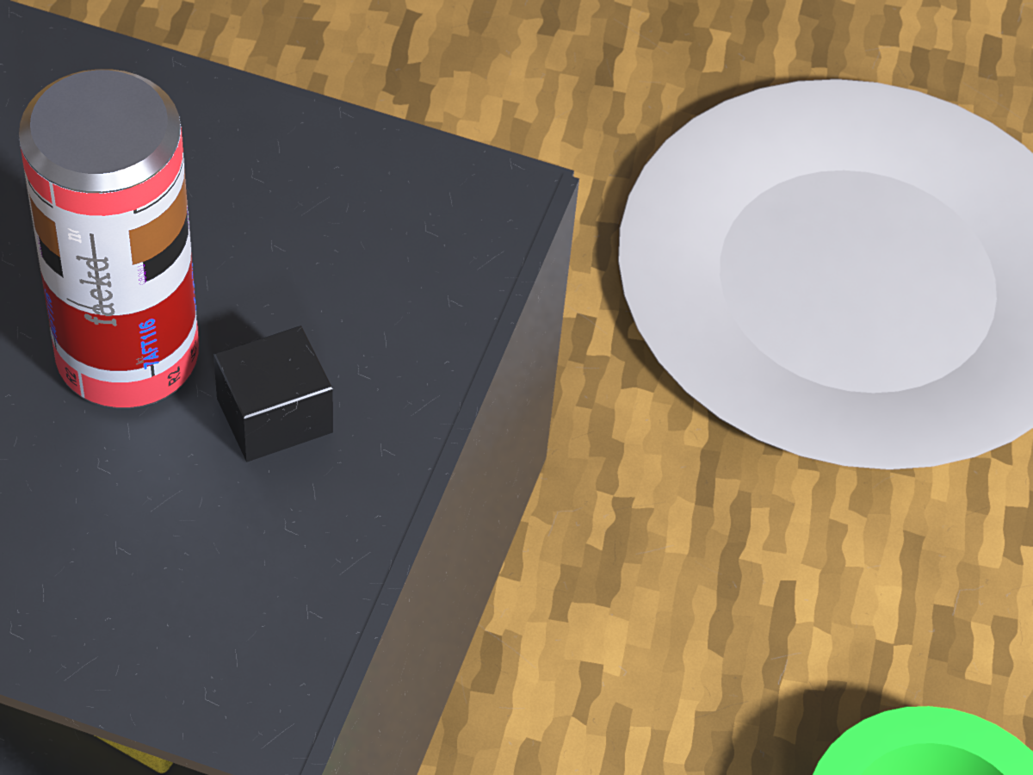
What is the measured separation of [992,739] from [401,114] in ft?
1.48

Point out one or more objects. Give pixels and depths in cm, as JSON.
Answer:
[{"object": "block", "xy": [274, 393], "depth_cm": 90.4}]

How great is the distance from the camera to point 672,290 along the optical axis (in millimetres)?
1218

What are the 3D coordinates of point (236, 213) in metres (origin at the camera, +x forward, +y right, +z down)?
(0.987, -0.109, -0.068)

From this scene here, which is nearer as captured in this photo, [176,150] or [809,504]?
[176,150]

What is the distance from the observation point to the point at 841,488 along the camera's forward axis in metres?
1.17

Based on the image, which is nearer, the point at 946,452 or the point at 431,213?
the point at 431,213

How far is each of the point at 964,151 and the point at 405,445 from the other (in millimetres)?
460

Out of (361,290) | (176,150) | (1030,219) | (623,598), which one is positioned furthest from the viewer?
(1030,219)

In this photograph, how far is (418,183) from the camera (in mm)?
1000

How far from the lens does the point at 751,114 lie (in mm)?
1281

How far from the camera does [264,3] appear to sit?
1.32 m

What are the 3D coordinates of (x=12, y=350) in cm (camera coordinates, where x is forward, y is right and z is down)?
(94.4, -18.8, -1.4)

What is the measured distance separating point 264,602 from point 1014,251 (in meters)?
0.51

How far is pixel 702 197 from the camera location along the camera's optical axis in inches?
49.35

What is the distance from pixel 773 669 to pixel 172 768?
265 millimetres

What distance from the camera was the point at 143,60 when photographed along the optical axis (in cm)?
102.9

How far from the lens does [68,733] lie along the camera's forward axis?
1.07 metres
